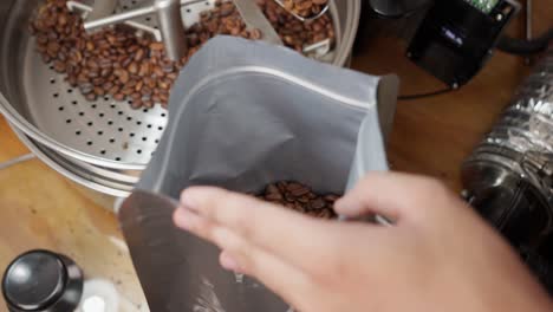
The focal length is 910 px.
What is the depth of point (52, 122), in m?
0.769
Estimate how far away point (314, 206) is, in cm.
70.8
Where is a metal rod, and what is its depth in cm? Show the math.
Location: (119, 18)
Endpoints: (84, 27), (179, 12)
Span in the image = sqrt((179 - 84)^2 + (27 - 12)^2) = 96 px
True span: about 7.5 cm
Depth = focal length * true span / span in the image = 910 * 7.5 / 96 = 71.1 cm
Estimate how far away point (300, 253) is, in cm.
49.6
